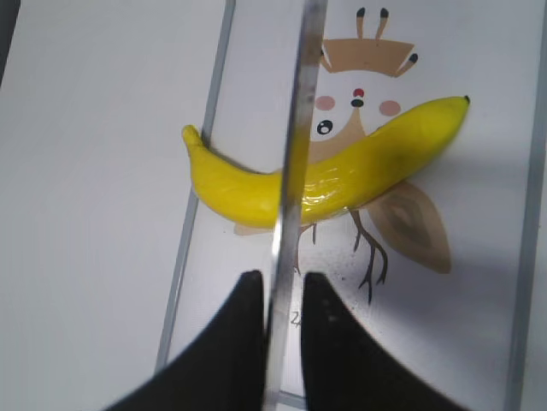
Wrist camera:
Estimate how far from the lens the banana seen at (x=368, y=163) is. 24.3 centimeters
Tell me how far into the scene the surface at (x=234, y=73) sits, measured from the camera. 31.1 centimeters
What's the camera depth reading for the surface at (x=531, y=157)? 25.1 centimeters
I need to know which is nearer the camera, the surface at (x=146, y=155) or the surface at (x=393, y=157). the surface at (x=393, y=157)
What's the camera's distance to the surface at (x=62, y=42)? 35.7 centimeters
